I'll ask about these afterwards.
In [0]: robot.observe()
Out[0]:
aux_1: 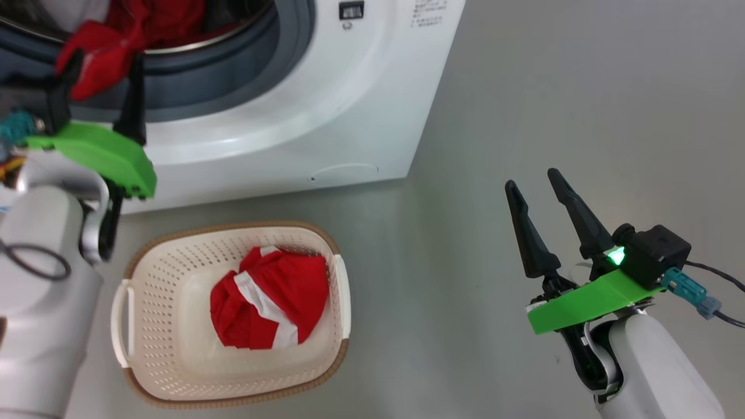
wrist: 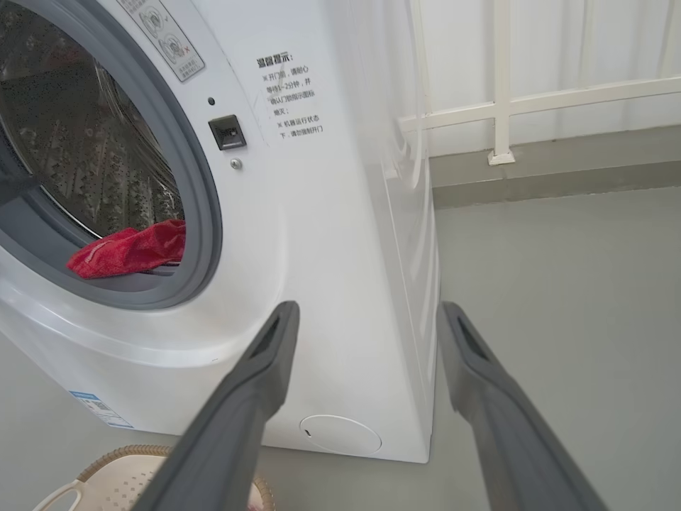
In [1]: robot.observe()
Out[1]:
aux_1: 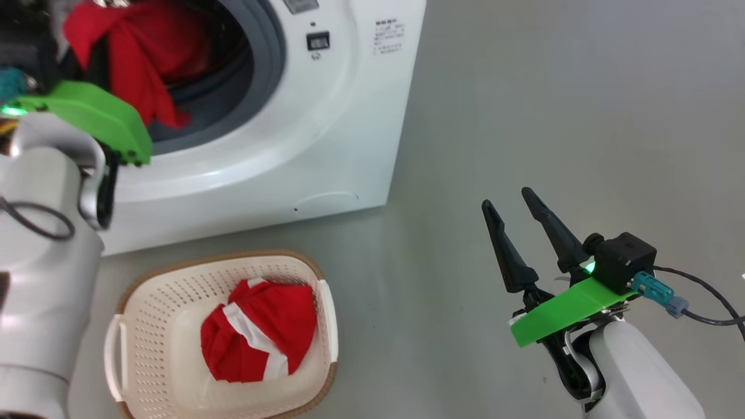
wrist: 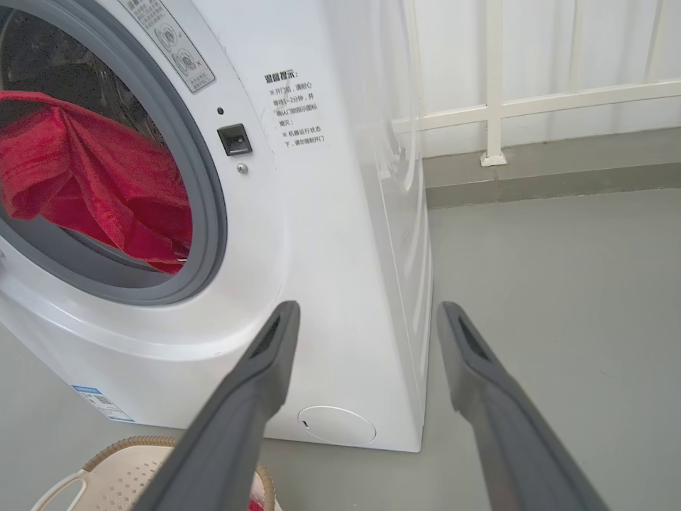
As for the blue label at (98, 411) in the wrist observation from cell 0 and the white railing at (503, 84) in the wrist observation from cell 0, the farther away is the white railing.
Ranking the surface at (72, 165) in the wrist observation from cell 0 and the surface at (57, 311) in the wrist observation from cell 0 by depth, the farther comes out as the surface at (72, 165) in the wrist observation from cell 0.
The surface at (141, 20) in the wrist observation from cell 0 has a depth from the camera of 21cm.
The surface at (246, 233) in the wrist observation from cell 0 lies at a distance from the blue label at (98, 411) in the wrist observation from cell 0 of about 53cm.
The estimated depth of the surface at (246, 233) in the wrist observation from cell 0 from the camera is 30cm.
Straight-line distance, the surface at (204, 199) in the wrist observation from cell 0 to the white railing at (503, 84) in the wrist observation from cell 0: 88cm.
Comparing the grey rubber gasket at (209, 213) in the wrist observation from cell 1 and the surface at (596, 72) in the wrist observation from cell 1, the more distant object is the surface at (596, 72) in the wrist observation from cell 1.
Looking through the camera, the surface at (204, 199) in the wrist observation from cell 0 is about 28cm away.
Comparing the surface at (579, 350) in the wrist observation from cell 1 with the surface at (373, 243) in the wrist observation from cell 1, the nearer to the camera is the surface at (373, 243) in the wrist observation from cell 1.
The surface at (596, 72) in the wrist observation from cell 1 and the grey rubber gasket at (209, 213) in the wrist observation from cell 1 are 105cm apart.
